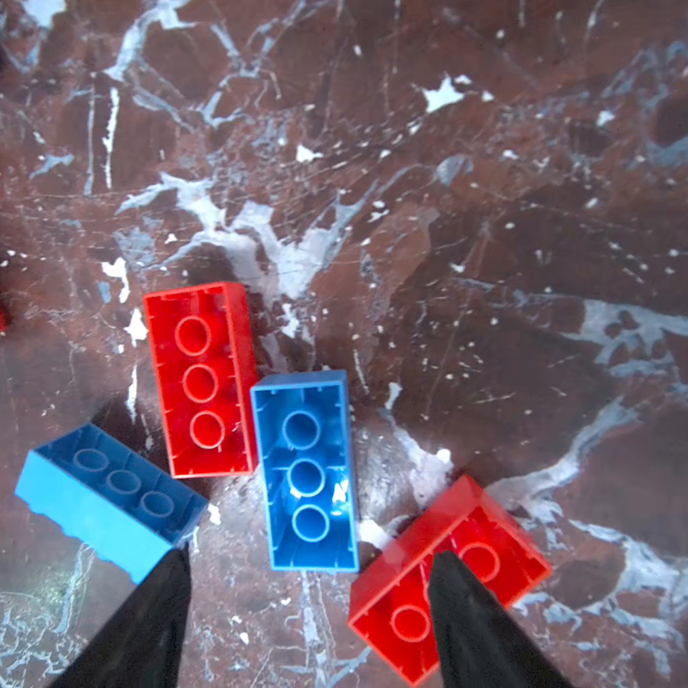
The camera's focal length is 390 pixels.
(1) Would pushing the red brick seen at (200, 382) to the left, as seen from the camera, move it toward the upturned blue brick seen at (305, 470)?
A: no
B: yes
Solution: A
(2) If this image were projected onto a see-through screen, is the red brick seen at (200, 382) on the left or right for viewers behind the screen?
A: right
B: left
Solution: A
